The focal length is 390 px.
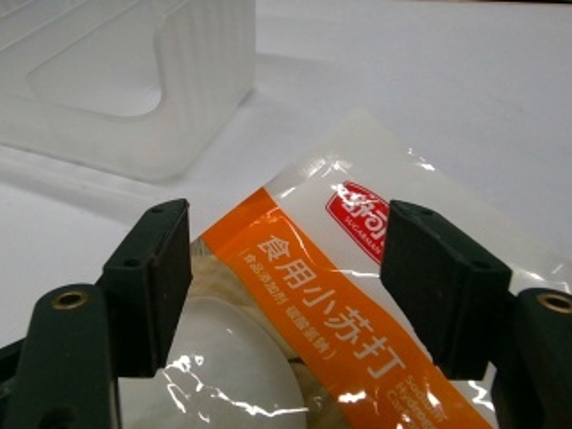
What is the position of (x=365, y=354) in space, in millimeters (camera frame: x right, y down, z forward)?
(26, 47, 131)

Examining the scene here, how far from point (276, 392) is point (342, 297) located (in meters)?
0.044

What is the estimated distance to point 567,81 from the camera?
0.282 meters

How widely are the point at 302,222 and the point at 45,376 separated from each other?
129 mm

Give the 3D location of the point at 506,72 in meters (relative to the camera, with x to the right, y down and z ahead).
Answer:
(0.159, -0.103, 0.294)

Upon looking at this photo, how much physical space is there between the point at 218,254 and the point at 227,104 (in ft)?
0.444

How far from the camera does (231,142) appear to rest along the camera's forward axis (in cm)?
25.5

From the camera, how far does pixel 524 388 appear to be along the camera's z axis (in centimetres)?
6.6

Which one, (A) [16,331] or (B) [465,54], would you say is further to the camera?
(B) [465,54]

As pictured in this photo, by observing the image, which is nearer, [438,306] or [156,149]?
[438,306]

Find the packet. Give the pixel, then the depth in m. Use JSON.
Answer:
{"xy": [322, 313], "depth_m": 0.143}

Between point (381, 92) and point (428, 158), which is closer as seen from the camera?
point (428, 158)

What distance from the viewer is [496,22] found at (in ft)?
1.141

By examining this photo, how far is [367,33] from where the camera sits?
35.0 centimetres

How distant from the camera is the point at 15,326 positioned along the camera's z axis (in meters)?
0.172

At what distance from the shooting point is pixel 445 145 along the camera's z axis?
243 millimetres

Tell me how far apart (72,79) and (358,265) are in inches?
8.13

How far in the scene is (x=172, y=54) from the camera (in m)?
0.182
